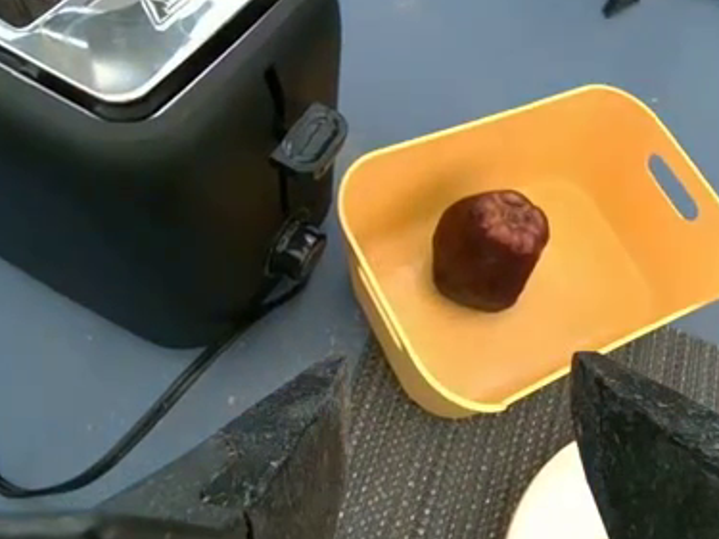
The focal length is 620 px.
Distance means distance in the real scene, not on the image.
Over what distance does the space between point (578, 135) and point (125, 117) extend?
0.288 m

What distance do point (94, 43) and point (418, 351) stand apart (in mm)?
223

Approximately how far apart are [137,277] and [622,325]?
279 mm

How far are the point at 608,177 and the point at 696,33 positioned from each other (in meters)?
0.219

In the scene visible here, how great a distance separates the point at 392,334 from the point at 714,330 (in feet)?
0.747

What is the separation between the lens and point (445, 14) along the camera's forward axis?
0.481 metres

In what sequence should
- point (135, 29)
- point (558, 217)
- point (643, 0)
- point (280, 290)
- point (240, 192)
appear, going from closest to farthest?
point (135, 29) < point (240, 192) < point (280, 290) < point (558, 217) < point (643, 0)

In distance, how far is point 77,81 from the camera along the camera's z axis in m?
0.201

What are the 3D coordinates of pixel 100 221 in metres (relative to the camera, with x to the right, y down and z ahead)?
(-0.091, -0.017, 0.229)

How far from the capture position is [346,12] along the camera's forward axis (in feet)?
1.542

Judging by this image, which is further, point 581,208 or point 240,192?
point 581,208

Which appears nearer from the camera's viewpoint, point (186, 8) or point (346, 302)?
point (186, 8)

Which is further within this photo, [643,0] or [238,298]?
[643,0]

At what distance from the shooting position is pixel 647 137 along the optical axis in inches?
14.38

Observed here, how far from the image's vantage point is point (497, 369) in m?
0.354

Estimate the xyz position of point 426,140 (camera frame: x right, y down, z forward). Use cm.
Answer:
(3.6, -6.8, 33.0)

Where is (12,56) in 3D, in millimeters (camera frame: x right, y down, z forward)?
(-108, -66, 203)

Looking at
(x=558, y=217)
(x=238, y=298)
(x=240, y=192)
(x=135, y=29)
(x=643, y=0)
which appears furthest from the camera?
(x=643, y=0)

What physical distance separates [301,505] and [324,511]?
13mm

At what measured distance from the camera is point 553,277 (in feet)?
1.260

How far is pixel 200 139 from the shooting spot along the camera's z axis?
210 millimetres

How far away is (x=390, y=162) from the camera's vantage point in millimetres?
329

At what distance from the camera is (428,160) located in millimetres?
343
